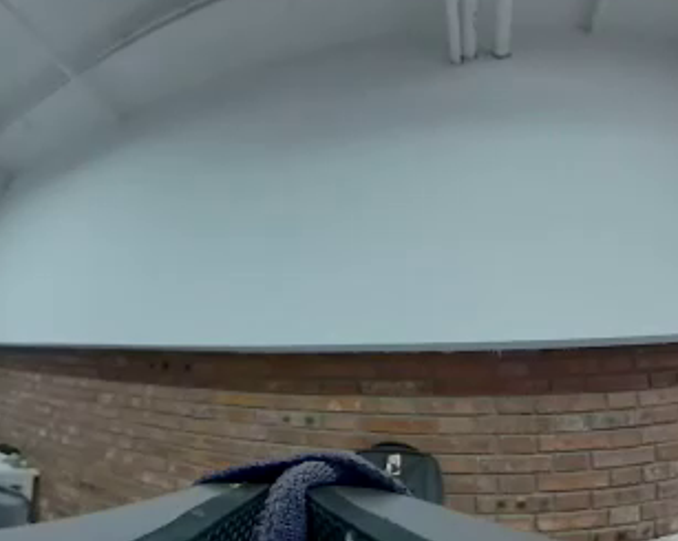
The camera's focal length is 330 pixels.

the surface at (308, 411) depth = 104.0cm
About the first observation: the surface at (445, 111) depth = 134.7cm
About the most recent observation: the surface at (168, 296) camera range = 121.1cm
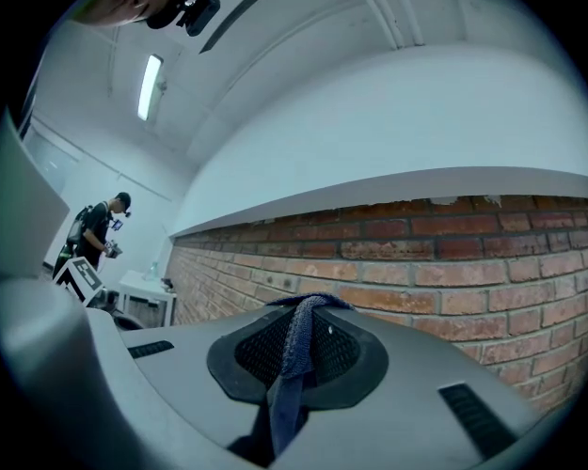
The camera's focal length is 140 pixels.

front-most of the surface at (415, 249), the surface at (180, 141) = The surface at (415, 249)
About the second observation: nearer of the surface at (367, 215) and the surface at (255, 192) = The surface at (367, 215)
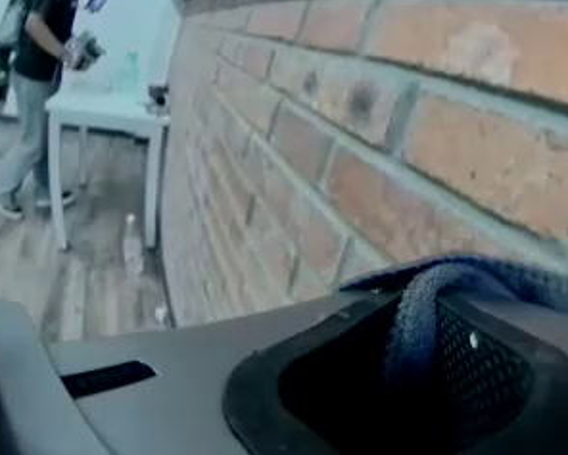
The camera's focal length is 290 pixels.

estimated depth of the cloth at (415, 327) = 9.2cm
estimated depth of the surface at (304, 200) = 26.4cm
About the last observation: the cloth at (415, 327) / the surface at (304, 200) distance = 18.3cm
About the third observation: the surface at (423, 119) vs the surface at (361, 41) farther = The surface at (361, 41)
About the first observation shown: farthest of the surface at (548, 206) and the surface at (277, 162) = The surface at (277, 162)
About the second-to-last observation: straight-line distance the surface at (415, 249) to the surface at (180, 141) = 389.4cm
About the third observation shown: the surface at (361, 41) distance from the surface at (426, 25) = 6.4cm
